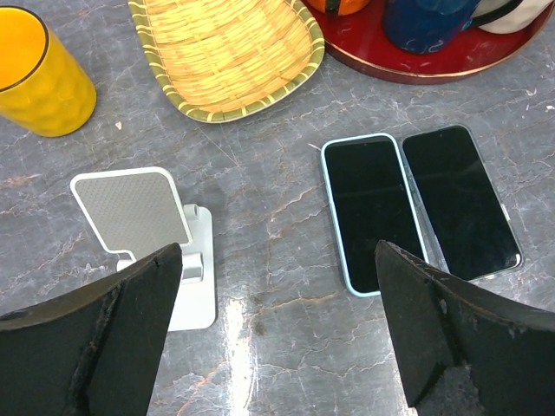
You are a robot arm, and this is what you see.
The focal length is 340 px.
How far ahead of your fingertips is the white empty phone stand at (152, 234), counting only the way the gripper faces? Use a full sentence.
Measured along the approach axis, the fingertips are short of the white empty phone stand at (152, 234) by 58 millimeters.
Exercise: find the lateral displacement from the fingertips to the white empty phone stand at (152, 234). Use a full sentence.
The left/right gap between the gripper fingers and the white empty phone stand at (152, 234) measures 90 millimeters left.
